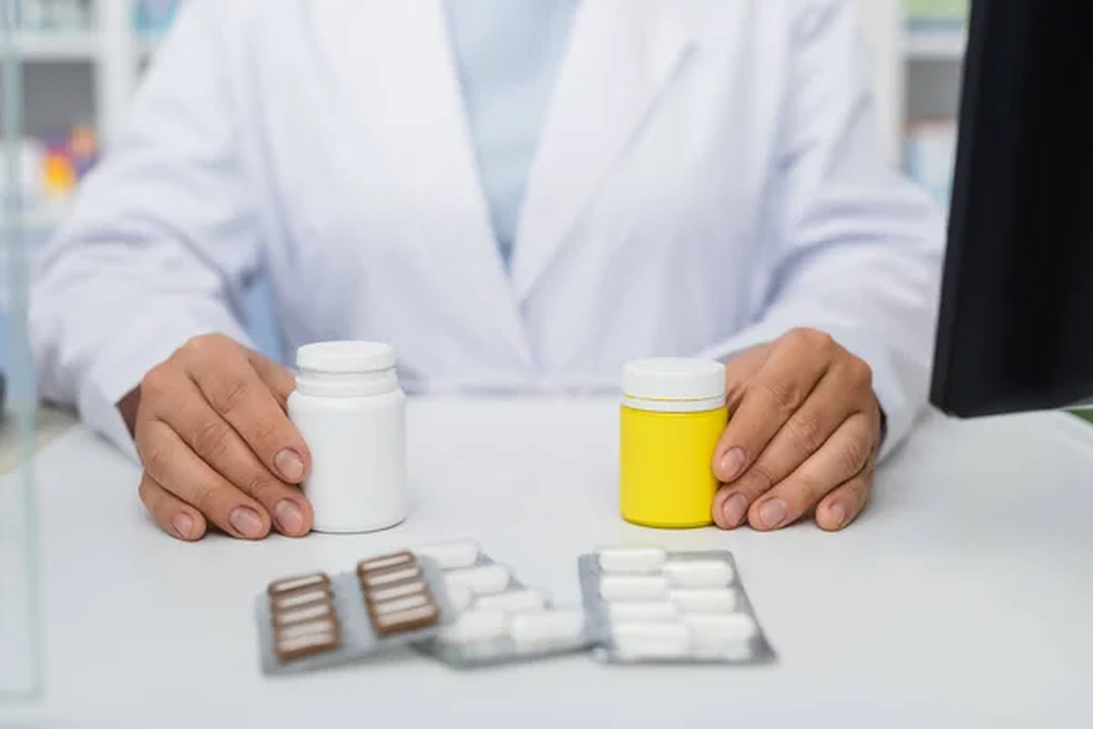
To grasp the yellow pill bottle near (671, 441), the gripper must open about 40 millimeters.
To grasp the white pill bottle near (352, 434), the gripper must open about 41 millimeters.
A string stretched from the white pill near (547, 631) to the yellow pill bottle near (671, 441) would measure 154 millimeters.
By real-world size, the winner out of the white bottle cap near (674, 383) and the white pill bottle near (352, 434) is the white pill bottle.
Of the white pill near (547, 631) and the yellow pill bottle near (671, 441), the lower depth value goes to the white pill.
